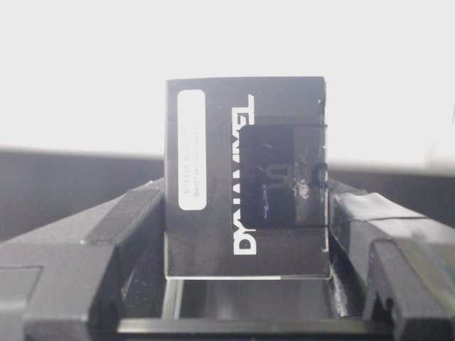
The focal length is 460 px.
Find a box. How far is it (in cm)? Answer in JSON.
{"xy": [245, 166], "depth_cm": 13.7}
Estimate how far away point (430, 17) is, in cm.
22.8
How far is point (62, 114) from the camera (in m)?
0.242
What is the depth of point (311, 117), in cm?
13.6
